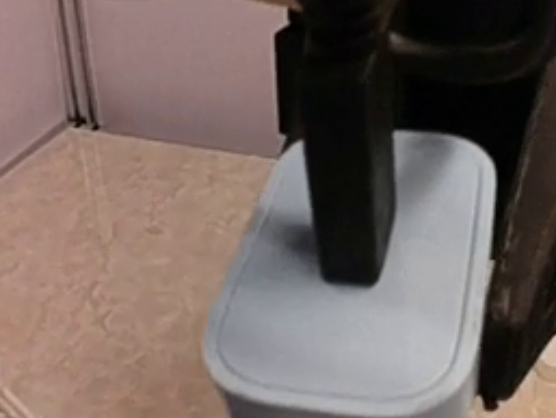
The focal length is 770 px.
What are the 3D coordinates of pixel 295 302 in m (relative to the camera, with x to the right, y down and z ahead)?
(0.002, 0.009, 0.077)

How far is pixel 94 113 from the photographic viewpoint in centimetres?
106.7

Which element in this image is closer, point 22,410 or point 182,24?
point 22,410

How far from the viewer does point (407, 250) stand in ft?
0.266

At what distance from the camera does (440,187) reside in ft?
0.286

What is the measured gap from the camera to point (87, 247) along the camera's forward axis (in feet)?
2.445

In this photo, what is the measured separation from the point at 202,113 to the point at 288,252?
0.927 m

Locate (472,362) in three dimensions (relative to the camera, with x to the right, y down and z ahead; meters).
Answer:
(0.018, 0.015, 0.071)

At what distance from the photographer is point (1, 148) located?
91.6 centimetres

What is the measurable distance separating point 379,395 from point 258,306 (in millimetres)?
16

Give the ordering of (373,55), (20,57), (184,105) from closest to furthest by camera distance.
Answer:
(373,55) < (20,57) < (184,105)

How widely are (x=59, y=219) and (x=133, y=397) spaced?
290 mm

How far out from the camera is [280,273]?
0.262ft

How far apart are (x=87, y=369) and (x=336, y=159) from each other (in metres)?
0.561

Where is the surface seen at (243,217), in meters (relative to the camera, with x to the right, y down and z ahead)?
(-0.035, 0.009, 0.777)

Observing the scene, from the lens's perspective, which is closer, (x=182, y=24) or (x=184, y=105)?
(x=182, y=24)

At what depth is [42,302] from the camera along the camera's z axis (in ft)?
2.206

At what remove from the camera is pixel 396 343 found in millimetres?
72

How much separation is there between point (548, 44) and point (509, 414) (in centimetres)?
49.0

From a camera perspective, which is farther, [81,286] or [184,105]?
[184,105]

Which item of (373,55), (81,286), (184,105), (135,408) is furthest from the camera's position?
(184,105)

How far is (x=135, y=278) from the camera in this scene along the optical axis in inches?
27.39
